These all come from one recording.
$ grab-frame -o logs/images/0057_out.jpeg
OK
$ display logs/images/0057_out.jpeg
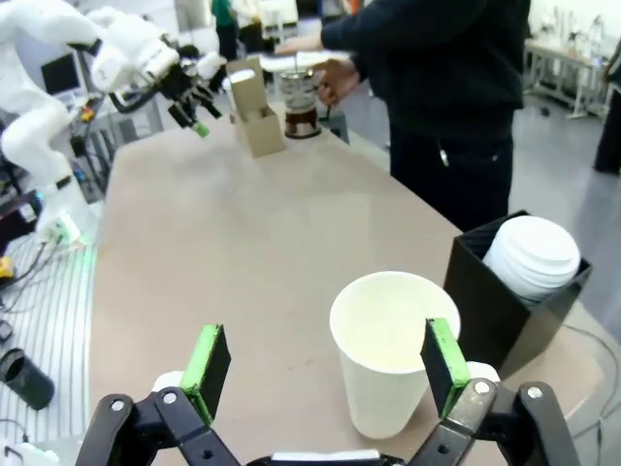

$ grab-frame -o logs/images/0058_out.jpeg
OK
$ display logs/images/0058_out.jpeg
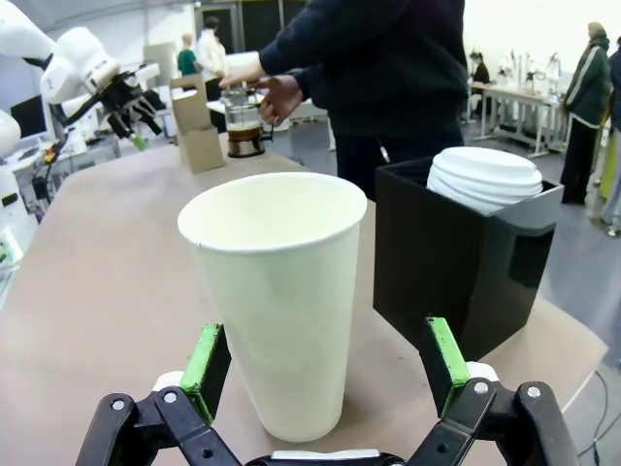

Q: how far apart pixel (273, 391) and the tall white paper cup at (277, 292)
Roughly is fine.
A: 7 cm.
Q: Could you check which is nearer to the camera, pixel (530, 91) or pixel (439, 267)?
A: Pixel (439, 267).
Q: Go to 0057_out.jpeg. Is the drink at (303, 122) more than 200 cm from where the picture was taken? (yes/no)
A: No.
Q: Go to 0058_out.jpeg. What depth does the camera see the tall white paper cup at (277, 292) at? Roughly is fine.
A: 14 cm.
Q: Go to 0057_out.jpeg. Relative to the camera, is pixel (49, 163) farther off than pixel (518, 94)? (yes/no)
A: Yes.
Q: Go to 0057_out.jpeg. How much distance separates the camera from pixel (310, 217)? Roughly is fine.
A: 61 cm.
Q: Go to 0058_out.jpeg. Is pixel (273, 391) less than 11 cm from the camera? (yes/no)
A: No.
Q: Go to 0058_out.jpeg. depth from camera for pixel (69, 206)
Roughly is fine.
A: 69 cm.
